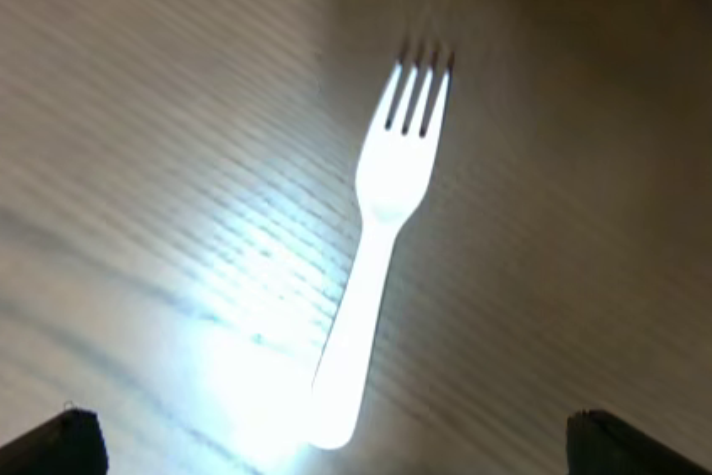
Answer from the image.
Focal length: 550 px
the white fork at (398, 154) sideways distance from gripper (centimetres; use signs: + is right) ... +2.6
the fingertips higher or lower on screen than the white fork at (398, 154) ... lower
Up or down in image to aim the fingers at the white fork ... up
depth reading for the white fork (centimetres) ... 19.6
